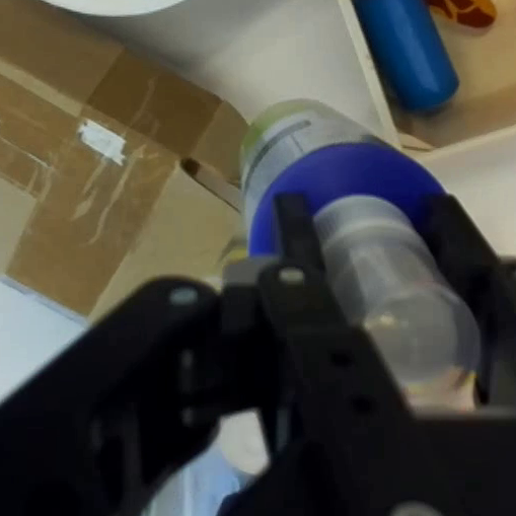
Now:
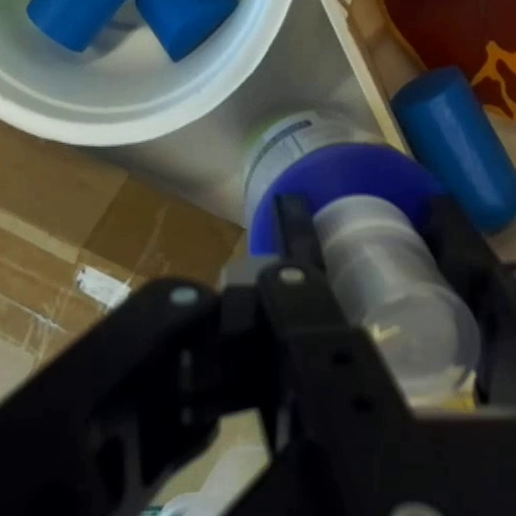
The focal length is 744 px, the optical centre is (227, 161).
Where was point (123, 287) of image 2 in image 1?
[120, 139]
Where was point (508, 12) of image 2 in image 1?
out of view
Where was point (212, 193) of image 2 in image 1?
[197, 69]
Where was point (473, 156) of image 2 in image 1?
[417, 46]
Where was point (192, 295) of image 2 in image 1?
on the gripper
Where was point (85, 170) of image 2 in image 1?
[87, 40]
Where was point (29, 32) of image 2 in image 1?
out of view
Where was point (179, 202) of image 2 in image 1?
[167, 73]
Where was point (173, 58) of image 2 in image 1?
out of view
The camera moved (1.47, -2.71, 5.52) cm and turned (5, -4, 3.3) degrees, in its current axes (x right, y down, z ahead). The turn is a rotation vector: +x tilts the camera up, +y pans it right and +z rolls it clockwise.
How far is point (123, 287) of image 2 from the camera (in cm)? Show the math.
In image 1: (120, 139)
Lens distortion: small
Without the rotation = (120, 139) rotated by (-5, 4, -3.3) degrees = (173, 209)
Parallax in y = 209 - 287 = -78 px
Pixels from centre = 209 - 161 = 48 px
Depth = (focal length · move down - pixels from centre · move ahead) / parallax = (744 · (-2.71) - 48 · 5.52) / (-78) = (-2016.24 - 264.96) / (-78) = -2281.2 / (-78) = 29.2 cm
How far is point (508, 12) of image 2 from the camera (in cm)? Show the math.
In image 1: out of view, so can't triangulate
Depth ≈ 29.4 cm
